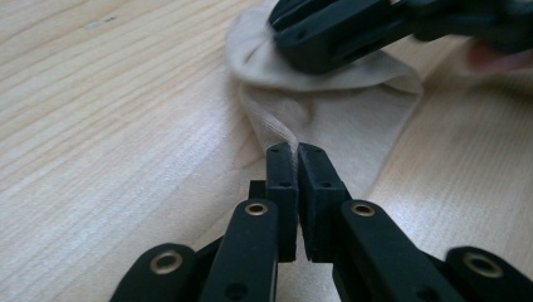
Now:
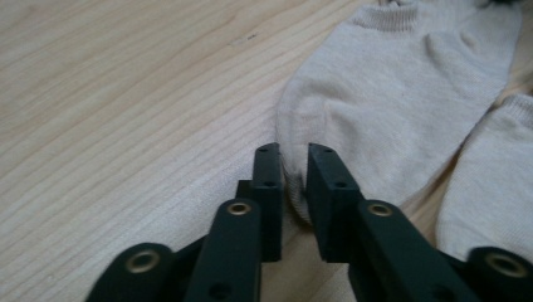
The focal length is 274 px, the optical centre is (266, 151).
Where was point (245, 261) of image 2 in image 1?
on the gripper
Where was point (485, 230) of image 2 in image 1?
hidden
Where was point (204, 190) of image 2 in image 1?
[35, 188]
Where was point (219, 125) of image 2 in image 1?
[61, 115]
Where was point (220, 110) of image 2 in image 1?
[64, 98]
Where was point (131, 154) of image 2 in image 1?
out of view
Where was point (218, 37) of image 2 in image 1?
[69, 18]
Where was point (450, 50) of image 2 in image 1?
hidden
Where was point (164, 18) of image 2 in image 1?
out of view
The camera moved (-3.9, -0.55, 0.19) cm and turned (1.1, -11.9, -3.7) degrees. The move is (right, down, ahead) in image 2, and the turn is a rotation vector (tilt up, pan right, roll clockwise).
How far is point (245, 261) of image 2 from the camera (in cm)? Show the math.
In image 1: it moves with the camera, so can't triangulate
Estimated depth ≈ 5.4 cm
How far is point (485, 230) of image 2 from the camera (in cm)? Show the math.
In image 1: hidden, so can't triangulate
Estimated depth ≈ 9.0 cm
